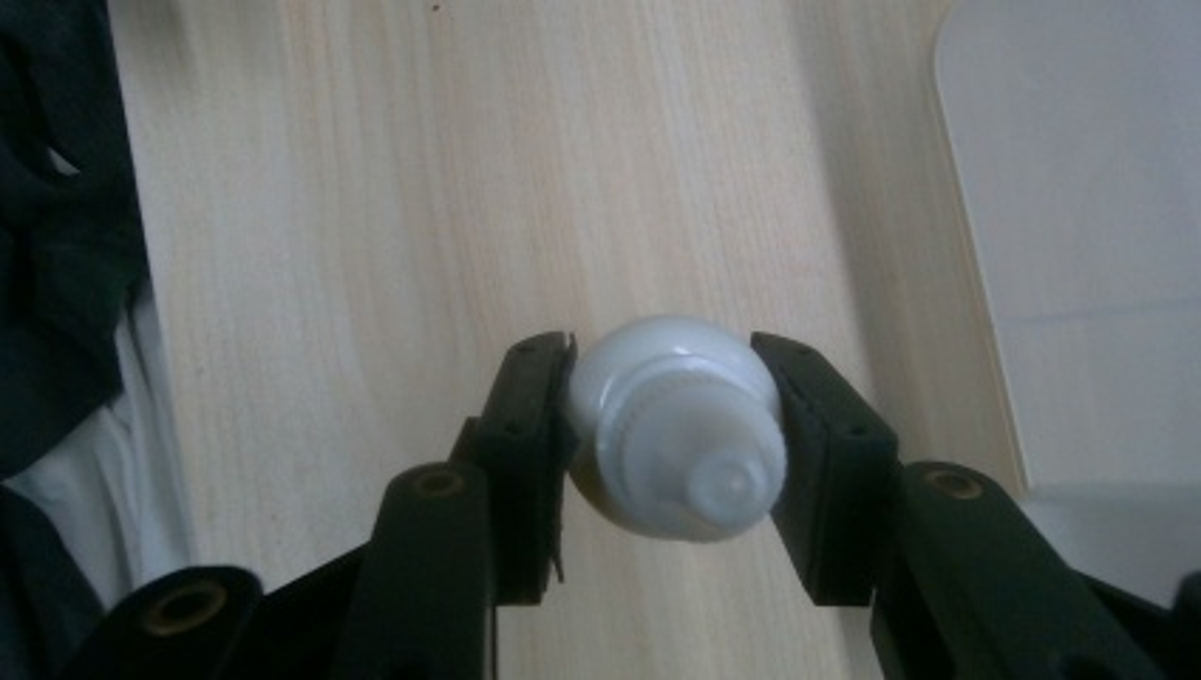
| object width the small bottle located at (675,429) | 2.6 cm |
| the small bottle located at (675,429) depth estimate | 7.1 cm |
